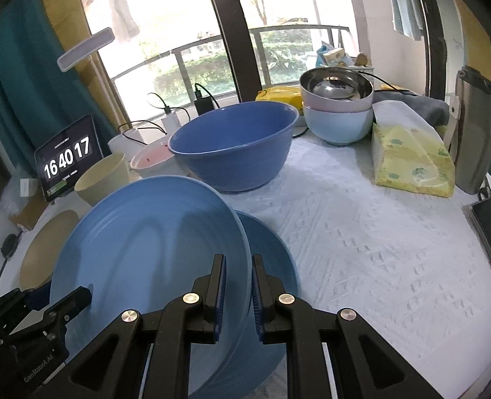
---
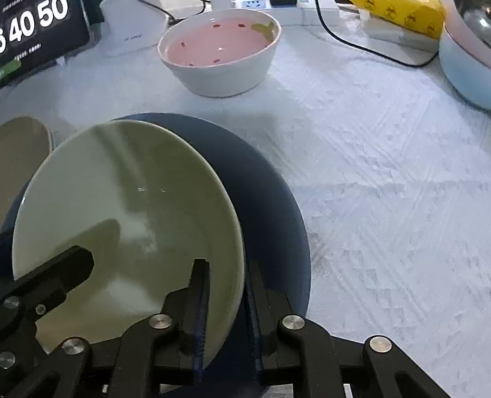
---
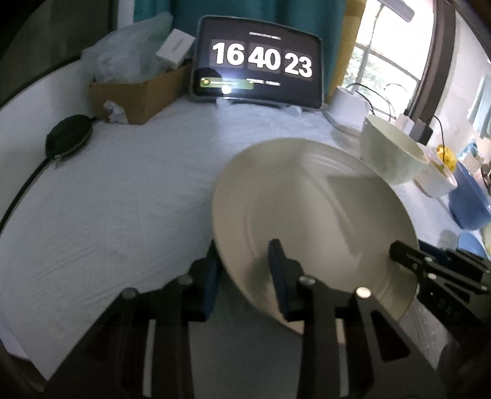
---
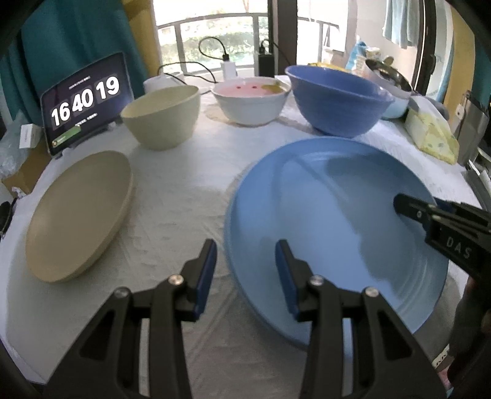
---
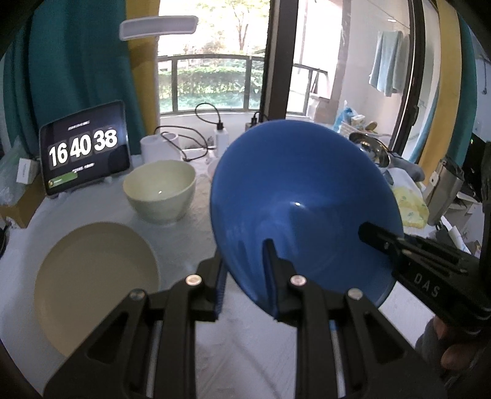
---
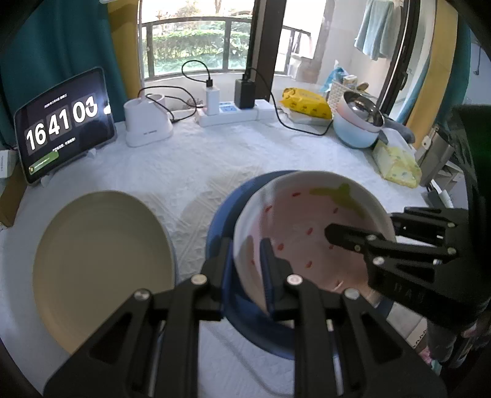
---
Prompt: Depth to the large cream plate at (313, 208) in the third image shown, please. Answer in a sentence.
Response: Measured from the camera, the large cream plate at (313, 208) in the third image shown is 16.0 cm away.

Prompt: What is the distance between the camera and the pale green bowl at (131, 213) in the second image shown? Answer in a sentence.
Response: The camera sees the pale green bowl at (131, 213) in the second image shown at a depth of 15.3 cm.

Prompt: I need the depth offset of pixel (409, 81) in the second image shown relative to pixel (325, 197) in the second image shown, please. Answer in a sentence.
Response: With pixel (325, 197) in the second image shown set to zero depth, pixel (409, 81) in the second image shown sits at 5.3 cm.

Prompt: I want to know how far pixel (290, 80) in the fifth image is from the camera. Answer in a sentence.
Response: Seen from the camera, pixel (290, 80) in the fifth image lies at a depth of 48.9 cm.

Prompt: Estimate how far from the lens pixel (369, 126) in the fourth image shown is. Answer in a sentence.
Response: Seen from the camera, pixel (369, 126) in the fourth image shown lies at a depth of 20.0 cm.

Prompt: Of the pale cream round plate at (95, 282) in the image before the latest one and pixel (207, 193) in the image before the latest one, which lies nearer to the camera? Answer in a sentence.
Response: Of the pale cream round plate at (95, 282) in the image before the latest one and pixel (207, 193) in the image before the latest one, the lower depth value goes to the pale cream round plate at (95, 282) in the image before the latest one.

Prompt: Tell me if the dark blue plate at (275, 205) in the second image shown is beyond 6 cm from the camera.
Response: Yep

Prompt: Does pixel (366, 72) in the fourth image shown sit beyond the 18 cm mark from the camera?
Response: Yep

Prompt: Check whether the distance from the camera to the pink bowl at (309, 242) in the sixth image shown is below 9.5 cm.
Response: Nope

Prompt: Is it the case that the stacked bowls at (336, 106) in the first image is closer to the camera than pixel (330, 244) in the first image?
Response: Nope

